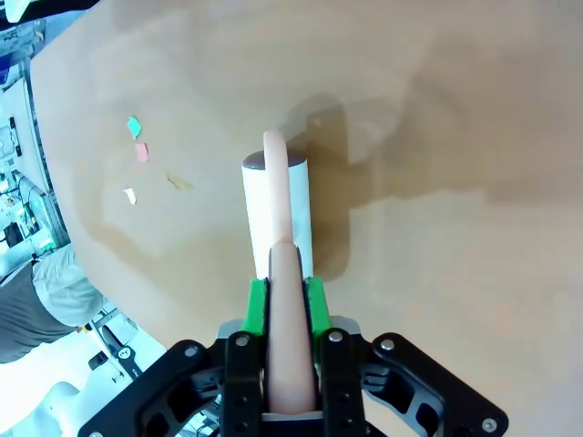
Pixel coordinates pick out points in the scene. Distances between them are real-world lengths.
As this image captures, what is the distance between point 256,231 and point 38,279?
4.797ft

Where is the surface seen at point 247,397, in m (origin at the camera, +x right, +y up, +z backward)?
(-0.013, -0.051, -0.087)

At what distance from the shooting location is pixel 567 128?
117 mm

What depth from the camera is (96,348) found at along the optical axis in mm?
2786

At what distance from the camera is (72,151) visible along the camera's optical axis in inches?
18.44

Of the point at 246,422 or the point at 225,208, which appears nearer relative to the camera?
the point at 246,422

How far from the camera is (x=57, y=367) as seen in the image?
8.206 feet

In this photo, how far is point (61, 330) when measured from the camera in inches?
47.68

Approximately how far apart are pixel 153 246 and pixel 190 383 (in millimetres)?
349

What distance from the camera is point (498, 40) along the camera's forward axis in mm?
121

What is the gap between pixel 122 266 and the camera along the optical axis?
523 mm

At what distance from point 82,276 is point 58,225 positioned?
0.383 m

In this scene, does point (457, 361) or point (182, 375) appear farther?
point (457, 361)

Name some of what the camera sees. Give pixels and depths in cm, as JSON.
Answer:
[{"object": "handle", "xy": [290, 299], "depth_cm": 13.5}, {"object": "scraps", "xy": [141, 153], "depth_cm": 33.4}, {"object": "roll", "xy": [277, 219], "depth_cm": 16.4}]

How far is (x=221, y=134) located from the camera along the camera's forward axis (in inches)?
9.96

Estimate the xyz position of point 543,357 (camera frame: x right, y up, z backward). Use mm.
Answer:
(178, -94, -170)

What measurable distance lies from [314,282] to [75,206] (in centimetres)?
62.4

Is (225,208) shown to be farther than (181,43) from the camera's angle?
Yes
